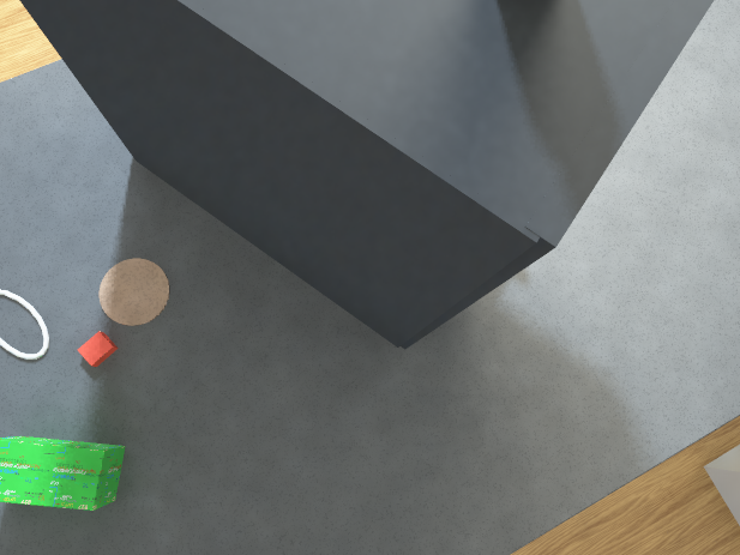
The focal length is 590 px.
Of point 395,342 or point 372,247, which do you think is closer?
point 372,247

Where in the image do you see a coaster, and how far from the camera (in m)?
(134,291), 0.756 m

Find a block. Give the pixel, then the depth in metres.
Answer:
(97, 349), 0.721 metres

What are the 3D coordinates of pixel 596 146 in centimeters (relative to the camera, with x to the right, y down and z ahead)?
(11.6, -6.7, 30.2)

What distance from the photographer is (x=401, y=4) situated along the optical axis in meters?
0.311

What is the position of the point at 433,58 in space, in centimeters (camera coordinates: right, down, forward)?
(3.3, -11.5, 30.6)

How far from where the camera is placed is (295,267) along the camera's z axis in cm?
74.1

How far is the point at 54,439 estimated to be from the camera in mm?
711

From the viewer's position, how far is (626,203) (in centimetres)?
85.1

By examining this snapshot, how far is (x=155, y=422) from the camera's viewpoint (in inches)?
28.64

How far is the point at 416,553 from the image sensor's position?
72.3 cm

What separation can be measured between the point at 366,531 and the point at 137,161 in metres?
0.571

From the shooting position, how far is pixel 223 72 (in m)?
0.345

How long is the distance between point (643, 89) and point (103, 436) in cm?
69.1

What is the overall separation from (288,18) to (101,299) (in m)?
0.566

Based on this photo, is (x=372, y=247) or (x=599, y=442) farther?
(x=599, y=442)

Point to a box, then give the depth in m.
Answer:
(49, 472), 0.637 m

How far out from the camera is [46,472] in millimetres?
636

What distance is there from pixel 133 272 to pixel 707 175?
2.711 ft
